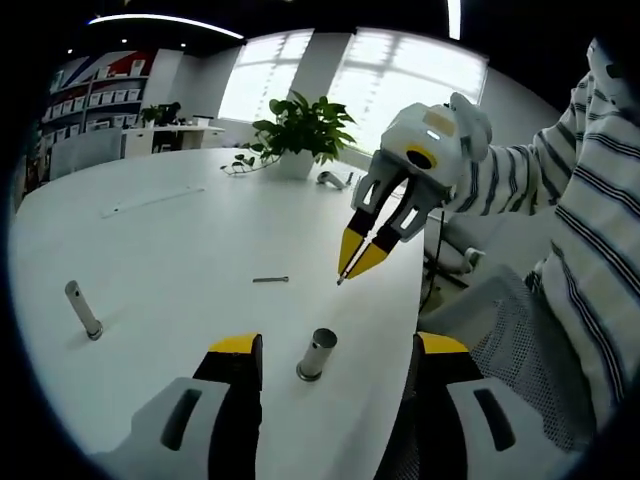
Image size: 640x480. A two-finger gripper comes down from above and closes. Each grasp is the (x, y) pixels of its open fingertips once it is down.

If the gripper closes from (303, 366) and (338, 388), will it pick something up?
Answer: No

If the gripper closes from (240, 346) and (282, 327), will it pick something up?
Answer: No

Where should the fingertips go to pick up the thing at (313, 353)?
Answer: [[294, 345], [337, 365]]

